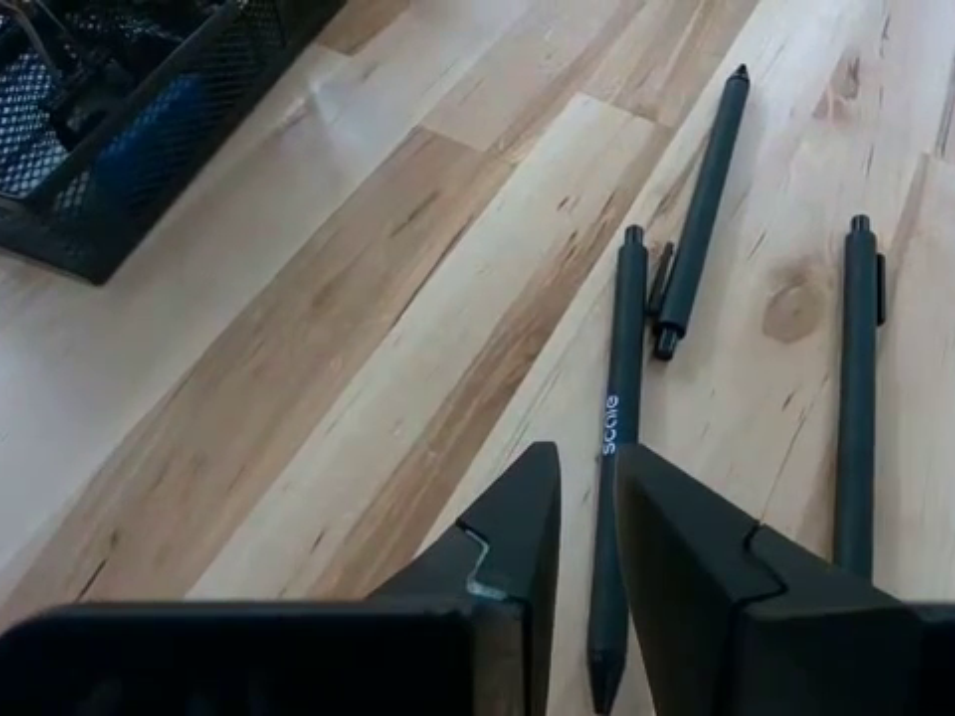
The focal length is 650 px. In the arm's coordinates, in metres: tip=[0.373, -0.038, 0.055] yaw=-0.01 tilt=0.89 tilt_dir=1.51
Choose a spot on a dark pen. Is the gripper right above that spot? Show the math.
Dark pen: at (621, 416)
Going straight down, the gripper lands at: (564, 572)
Gap right in the picture: about 0.017 m
Gap up in the picture: about 0.043 m
Picture right, in the arm's axes = (cos(yaw), sin(yaw)) = (cos(-0.01), sin(-0.01)) = (1.000, -0.010)
Picture up, in the arm's axes = (-sin(yaw), cos(yaw)) = (0.010, 1.000)
Move = gap right * picture right + gap up * picture up = 0.017 * (1.000, -0.010) + 0.043 * (0.010, 1.000) = (0.017, 0.043) m
Target = tip + move = (0.373, -0.038) + (0.017, 0.043) = (0.390, 0.005) m
Length of the move = sqrt(0.017^2 + 0.043^2) = 0.046 m
Lined up (within 0.02 m)? 0.046 >= 0.02, so no
